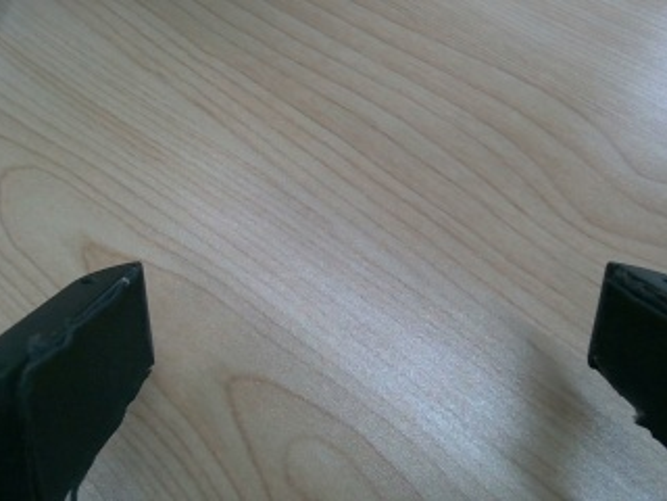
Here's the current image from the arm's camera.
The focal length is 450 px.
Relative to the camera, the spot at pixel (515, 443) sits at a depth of 0.099 metres.
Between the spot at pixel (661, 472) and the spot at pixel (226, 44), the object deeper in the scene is the spot at pixel (226, 44).
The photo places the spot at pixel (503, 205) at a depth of 0.129 metres.
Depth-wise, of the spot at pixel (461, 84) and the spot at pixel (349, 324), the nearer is the spot at pixel (349, 324).
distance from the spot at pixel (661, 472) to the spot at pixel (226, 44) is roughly 0.177 metres
